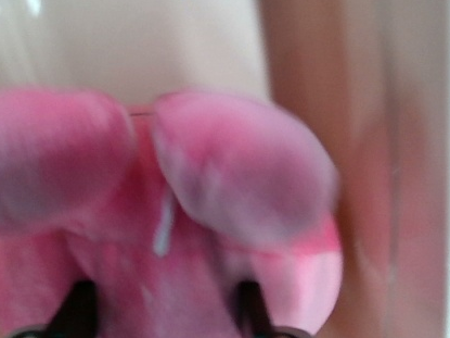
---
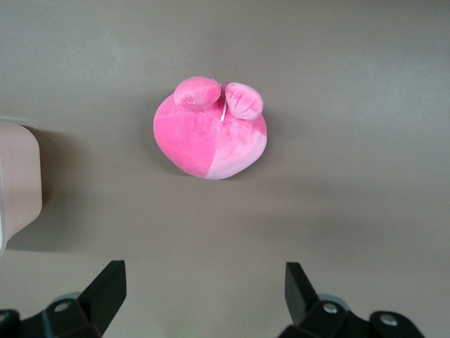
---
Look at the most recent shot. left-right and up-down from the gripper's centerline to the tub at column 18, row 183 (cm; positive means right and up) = [-32, +1]
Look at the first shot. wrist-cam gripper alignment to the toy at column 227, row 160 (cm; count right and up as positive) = [+2, +6]
